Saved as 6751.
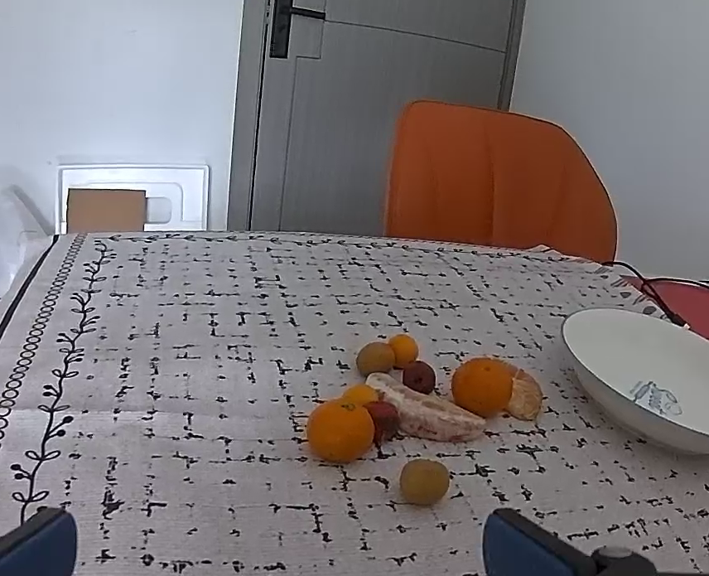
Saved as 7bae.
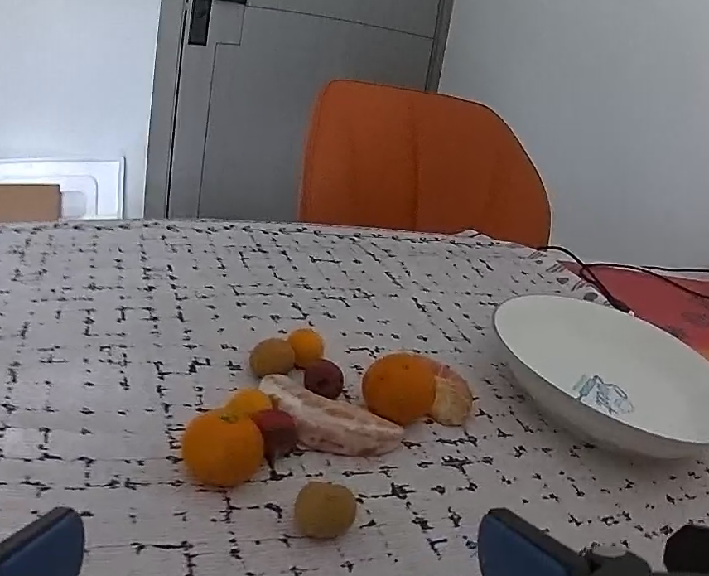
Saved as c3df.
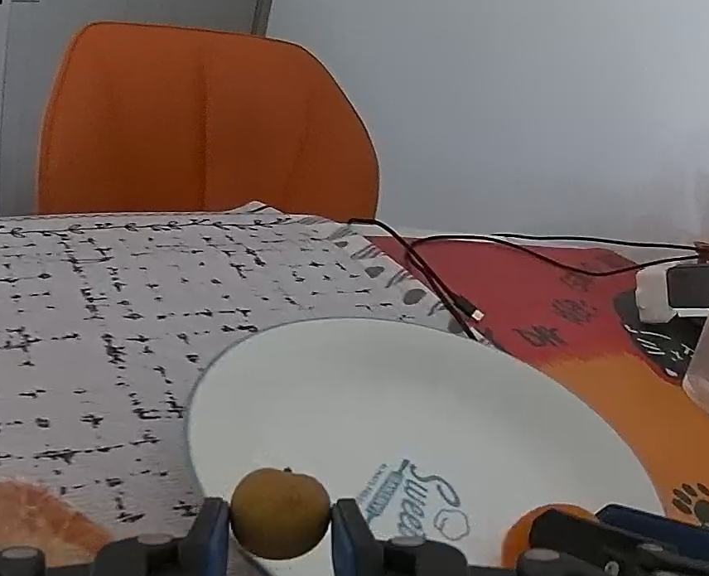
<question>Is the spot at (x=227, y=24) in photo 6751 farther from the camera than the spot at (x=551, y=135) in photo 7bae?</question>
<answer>Yes.</answer>
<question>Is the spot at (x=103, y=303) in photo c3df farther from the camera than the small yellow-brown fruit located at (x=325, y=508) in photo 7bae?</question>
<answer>Yes.</answer>
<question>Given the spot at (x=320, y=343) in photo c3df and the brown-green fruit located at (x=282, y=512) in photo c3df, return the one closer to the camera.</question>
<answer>The brown-green fruit located at (x=282, y=512) in photo c3df.</answer>
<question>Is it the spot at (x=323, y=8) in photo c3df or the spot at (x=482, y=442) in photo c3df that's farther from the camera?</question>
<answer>The spot at (x=323, y=8) in photo c3df.</answer>
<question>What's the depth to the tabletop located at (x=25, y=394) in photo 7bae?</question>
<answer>About 303mm.</answer>
